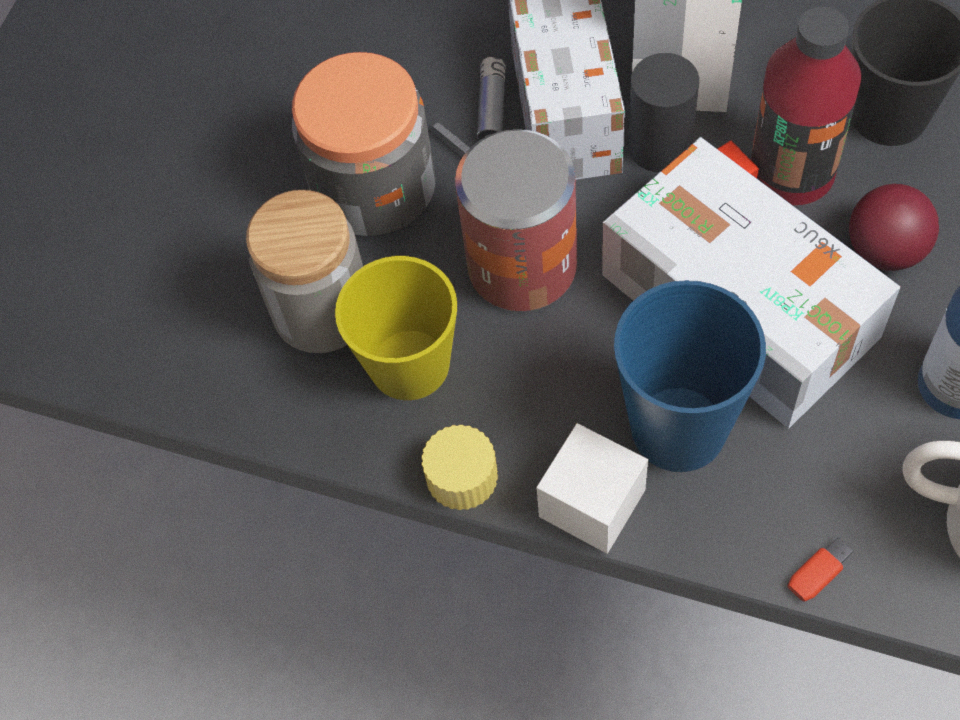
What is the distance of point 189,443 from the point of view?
93.4 cm

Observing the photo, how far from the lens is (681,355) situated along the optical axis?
89.1 centimetres

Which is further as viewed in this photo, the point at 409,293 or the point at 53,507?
the point at 53,507

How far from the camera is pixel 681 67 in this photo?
95.3cm

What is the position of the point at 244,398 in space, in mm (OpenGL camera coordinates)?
(-155, -25, -945)

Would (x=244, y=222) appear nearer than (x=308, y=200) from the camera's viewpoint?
No

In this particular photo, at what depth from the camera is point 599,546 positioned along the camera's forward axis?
87.5 centimetres

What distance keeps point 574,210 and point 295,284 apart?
18.0 centimetres

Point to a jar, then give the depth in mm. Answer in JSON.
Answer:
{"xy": [303, 266], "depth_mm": 868}

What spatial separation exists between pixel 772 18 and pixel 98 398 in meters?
0.56

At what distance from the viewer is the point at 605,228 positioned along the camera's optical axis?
0.92m

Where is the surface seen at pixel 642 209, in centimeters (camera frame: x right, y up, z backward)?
(10.4, 9.6, -91.3)

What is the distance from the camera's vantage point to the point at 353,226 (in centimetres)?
98.2

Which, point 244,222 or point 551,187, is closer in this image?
point 551,187

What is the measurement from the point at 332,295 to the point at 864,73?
0.38 meters

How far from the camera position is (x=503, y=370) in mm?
942

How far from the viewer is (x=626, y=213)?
0.91m

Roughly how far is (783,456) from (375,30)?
449 millimetres
